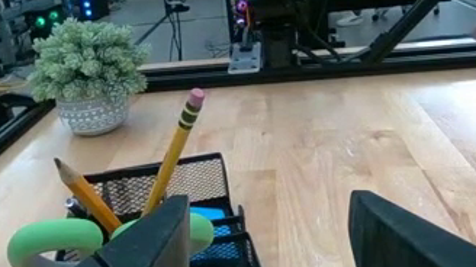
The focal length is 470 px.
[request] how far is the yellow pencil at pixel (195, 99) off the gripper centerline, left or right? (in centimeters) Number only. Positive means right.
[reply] -2.4
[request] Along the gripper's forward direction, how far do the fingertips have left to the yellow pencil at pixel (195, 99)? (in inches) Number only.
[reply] 4.6
